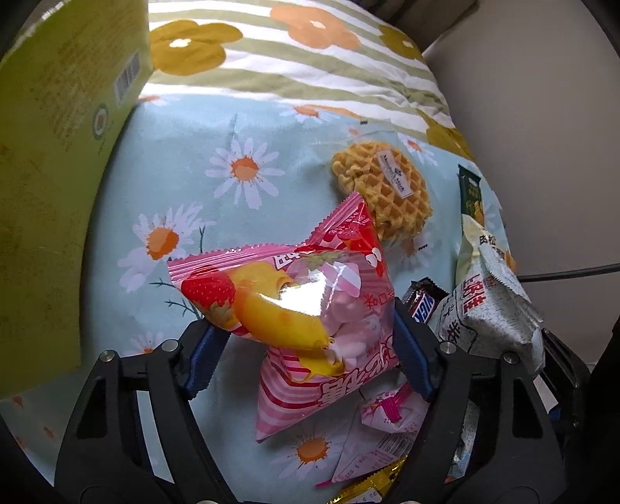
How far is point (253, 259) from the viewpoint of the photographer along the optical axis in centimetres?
9.5

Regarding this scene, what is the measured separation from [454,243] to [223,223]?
0.21 m

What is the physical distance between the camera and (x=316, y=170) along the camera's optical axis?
0.18m

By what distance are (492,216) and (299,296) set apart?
0.30 metres

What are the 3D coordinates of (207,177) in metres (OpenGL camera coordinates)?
(-0.069, 0.040, -0.145)

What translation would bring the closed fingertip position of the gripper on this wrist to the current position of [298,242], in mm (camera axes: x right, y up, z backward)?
(-7, 32, -29)

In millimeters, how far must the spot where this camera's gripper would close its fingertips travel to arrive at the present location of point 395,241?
88

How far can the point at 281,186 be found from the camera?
16.3cm

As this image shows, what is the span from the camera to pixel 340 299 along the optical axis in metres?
0.09

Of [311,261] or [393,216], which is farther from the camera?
[393,216]

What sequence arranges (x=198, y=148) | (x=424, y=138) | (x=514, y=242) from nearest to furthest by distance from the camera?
(x=198, y=148), (x=424, y=138), (x=514, y=242)

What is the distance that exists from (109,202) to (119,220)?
0.02 m

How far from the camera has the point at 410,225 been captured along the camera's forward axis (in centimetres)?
16.7

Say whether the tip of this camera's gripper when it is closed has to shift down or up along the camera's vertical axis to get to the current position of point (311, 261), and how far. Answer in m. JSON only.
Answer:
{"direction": "up", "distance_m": 0.025}

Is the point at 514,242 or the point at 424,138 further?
the point at 514,242

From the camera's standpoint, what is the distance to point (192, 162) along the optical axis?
14.4 centimetres

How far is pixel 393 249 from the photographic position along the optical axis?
7.23 inches

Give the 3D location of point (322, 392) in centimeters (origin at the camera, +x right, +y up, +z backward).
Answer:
(0.6, -6.9, -9.0)

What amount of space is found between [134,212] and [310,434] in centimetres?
19.4

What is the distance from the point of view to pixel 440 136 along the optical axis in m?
0.49

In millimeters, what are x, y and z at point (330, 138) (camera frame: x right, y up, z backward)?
(18, 86, -195)

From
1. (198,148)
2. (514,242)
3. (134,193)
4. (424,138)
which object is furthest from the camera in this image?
(514,242)

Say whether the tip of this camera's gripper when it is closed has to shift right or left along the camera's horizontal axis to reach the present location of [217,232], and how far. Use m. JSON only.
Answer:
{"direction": "left", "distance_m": 0.057}

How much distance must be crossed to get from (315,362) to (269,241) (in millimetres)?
85

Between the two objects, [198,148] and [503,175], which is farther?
[503,175]

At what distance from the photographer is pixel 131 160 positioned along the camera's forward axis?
0.13 m

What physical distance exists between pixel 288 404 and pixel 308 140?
0.18 m
